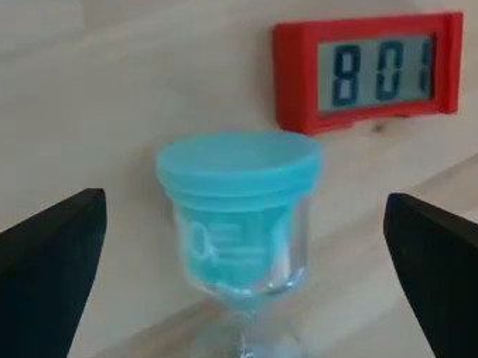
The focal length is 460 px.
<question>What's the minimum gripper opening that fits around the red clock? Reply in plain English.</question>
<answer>That'd be about 3.2 cm.</answer>
